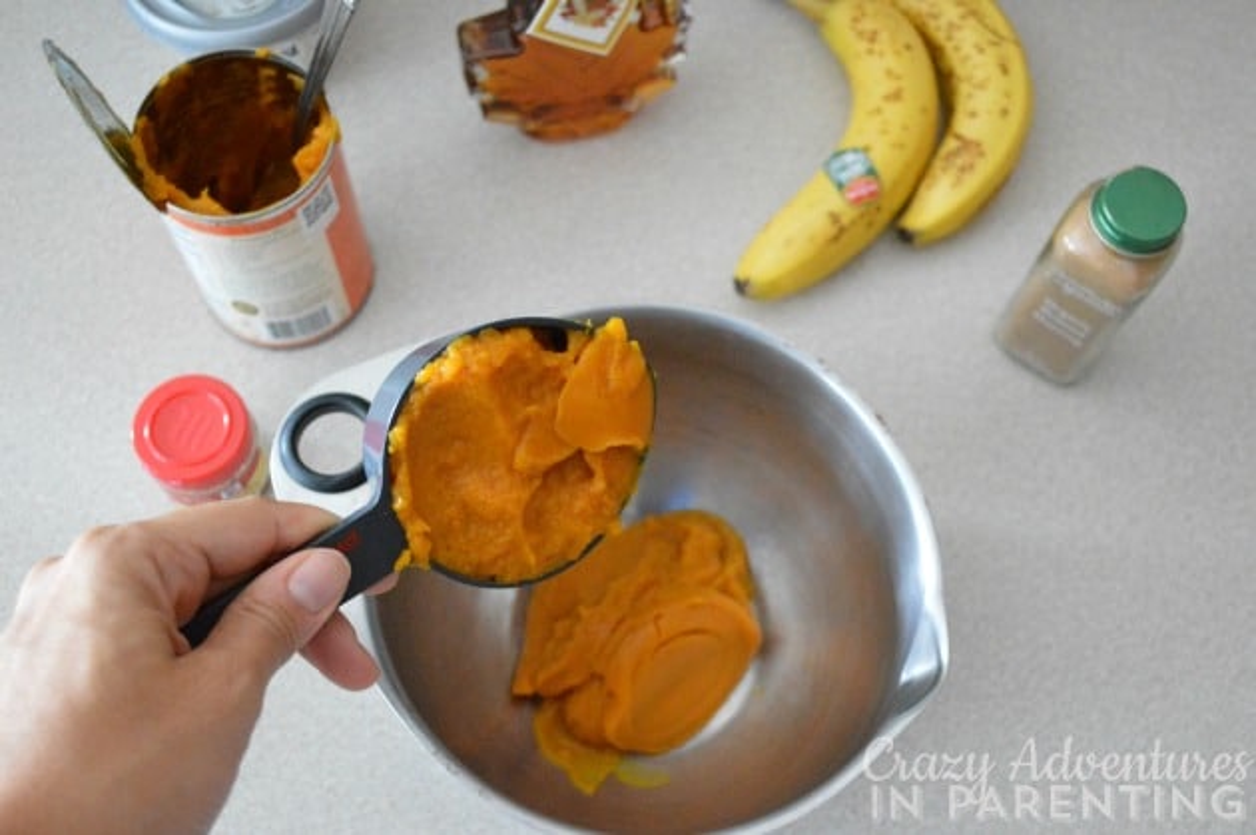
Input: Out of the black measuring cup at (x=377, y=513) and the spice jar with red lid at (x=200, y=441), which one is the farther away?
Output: The spice jar with red lid lies farther out.
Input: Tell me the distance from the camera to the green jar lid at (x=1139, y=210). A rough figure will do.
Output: Estimated at 637 mm.
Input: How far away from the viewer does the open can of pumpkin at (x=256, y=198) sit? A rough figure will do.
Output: About 692 mm from the camera.
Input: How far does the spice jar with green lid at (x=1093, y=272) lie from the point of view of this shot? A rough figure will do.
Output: 667 mm or so.
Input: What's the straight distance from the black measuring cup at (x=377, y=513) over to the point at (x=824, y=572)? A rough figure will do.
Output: Approximately 202 mm.
